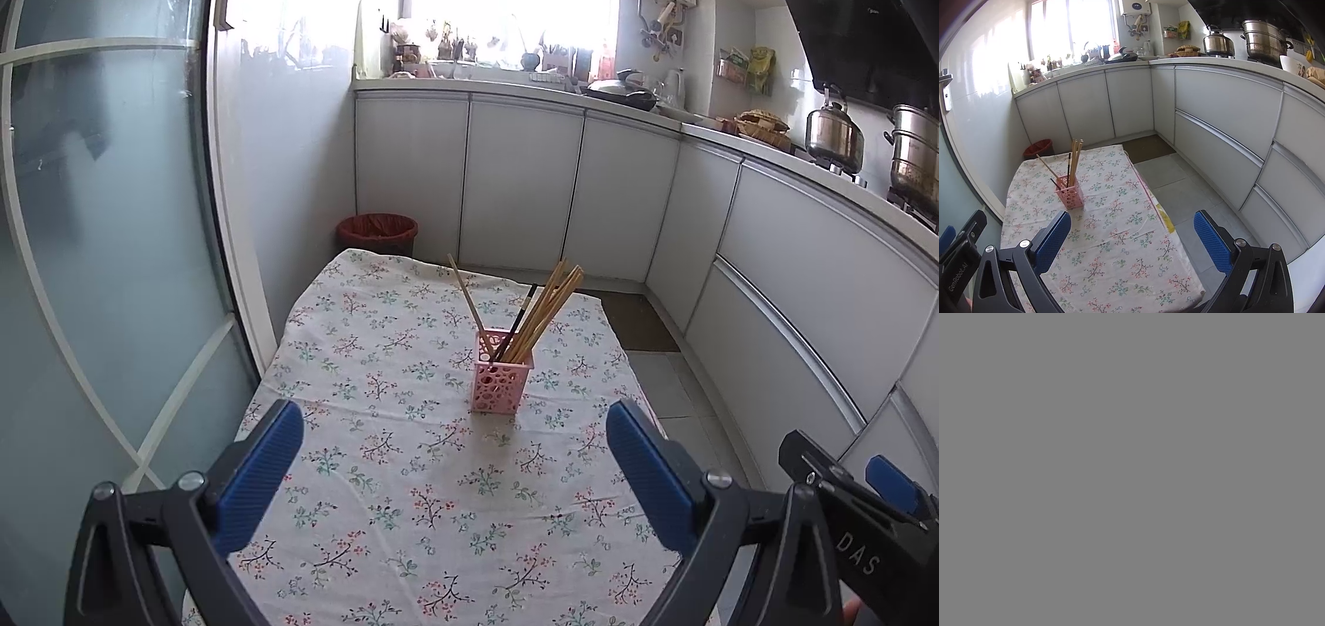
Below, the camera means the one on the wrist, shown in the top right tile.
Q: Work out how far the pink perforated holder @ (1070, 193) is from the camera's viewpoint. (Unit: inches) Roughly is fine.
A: about 18 in
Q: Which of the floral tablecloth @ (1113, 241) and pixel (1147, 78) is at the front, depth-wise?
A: the floral tablecloth @ (1113, 241)
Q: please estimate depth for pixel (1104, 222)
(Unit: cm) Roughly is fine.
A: about 44 cm
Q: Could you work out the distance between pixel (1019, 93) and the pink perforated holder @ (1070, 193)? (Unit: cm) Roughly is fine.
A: about 107 cm
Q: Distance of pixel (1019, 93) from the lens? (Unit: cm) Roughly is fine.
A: about 82 cm
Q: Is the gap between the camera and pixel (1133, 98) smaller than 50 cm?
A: no
